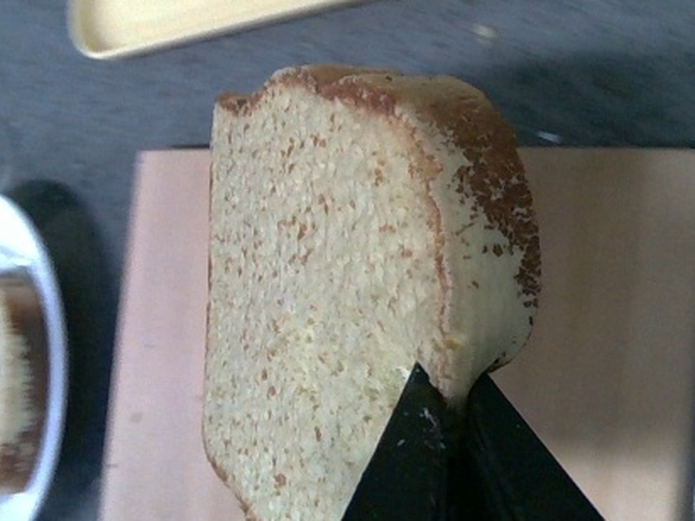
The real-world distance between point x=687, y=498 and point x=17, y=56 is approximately 44.0 centimeters.
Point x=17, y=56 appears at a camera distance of 43.2 centimeters.
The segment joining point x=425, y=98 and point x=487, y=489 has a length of 5.7 centimeters.
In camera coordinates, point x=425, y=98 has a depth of 10.2 centimeters.
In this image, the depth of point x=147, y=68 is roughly 33.6 centimeters.
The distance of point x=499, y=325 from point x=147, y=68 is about 29.2 centimeters.
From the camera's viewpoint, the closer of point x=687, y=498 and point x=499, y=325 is point x=499, y=325.
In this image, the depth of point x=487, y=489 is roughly 7.4 centimeters.
